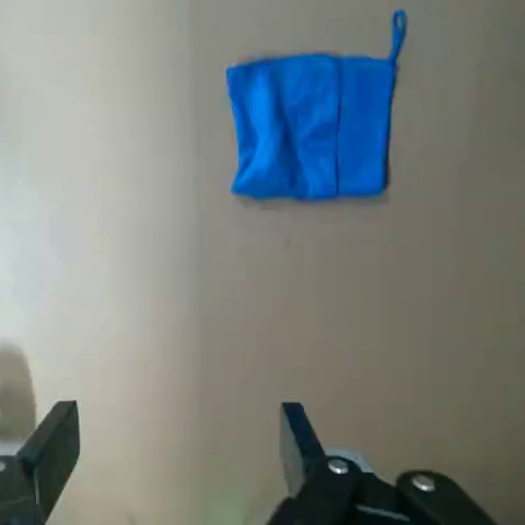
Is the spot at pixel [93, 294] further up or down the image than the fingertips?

Up.

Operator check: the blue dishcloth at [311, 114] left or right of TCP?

Right.

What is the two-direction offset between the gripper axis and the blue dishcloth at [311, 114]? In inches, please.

Right 4.7 inches; up 7.0 inches.

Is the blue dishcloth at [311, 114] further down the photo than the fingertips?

No.

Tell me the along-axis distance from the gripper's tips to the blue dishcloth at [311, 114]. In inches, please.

12.3 inches.

